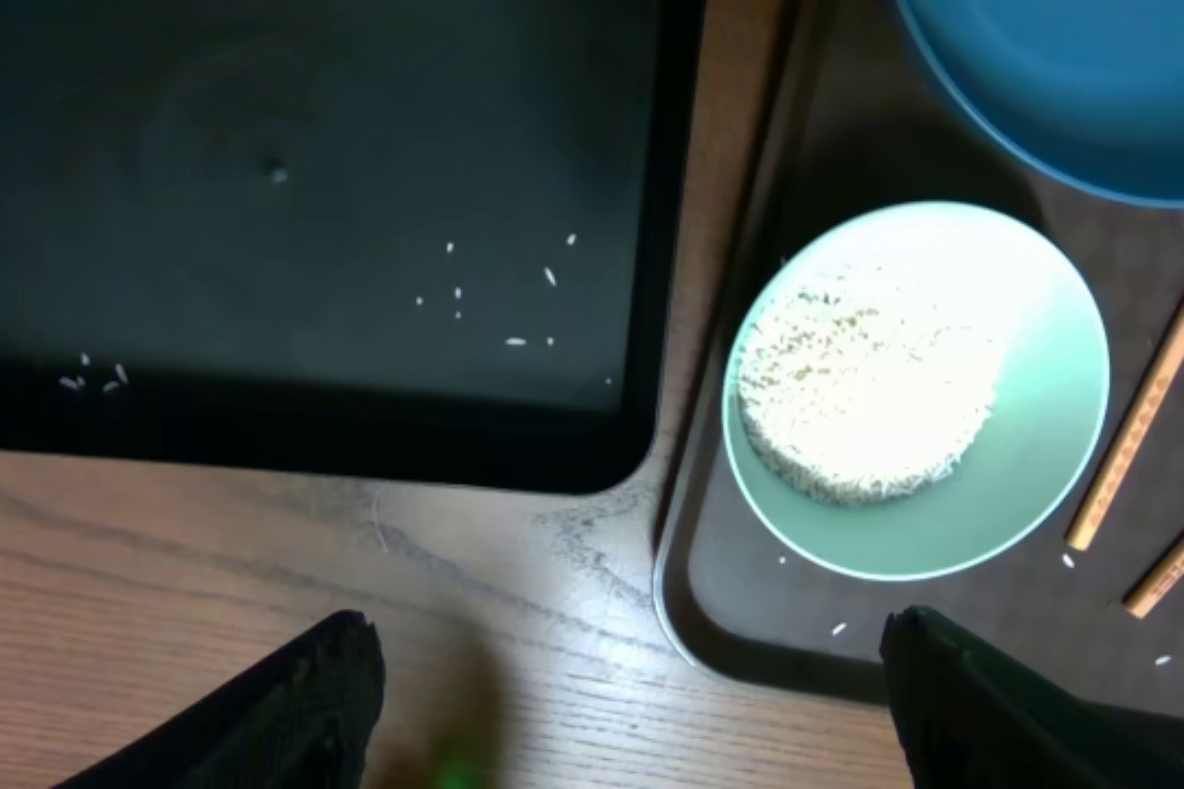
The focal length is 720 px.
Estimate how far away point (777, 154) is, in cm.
23.9
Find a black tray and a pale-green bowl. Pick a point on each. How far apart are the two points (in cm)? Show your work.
Black tray: at (213, 165), depth ≈ 23.7 cm
Pale-green bowl: at (911, 538), depth ≈ 24.7 cm
Difference across the image ≈ 26.9 cm
Depth difference = 24.7 − 23.7 = 1.0 cm
Total distance = √(difference across the image² + depth difference²) = √(26.9² + 1.0²) = 26.9 cm
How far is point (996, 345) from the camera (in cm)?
25.1
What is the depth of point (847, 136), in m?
0.240
